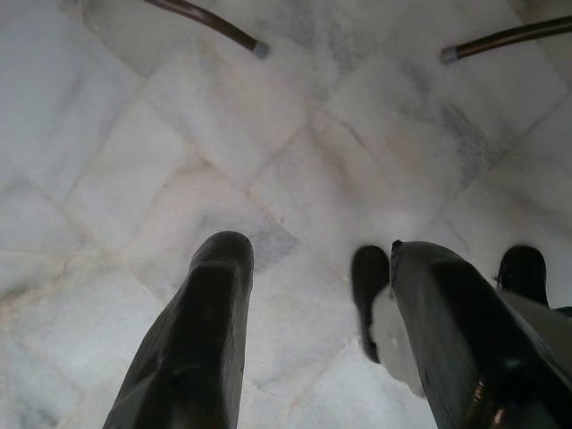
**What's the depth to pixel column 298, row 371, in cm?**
65

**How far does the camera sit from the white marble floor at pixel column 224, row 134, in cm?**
67

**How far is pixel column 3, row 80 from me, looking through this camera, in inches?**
29

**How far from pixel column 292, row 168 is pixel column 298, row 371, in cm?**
37

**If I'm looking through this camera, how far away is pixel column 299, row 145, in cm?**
66

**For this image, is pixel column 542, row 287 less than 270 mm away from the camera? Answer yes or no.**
No

